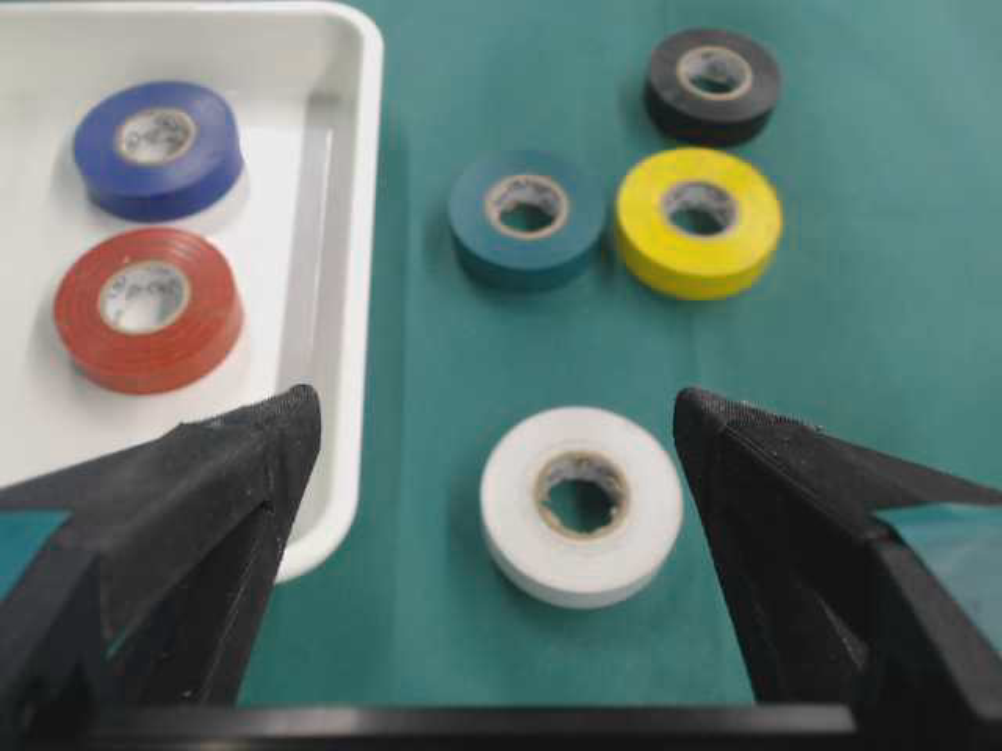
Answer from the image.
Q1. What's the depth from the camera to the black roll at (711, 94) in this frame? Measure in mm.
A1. about 501 mm

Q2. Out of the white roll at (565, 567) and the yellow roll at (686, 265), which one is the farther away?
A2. the yellow roll

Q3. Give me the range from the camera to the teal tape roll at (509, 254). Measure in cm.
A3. about 44.5 cm

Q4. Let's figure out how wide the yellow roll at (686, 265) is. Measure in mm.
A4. about 75 mm

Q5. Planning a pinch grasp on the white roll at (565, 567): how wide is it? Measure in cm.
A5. about 7.6 cm

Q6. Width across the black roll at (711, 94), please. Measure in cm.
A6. about 6.5 cm

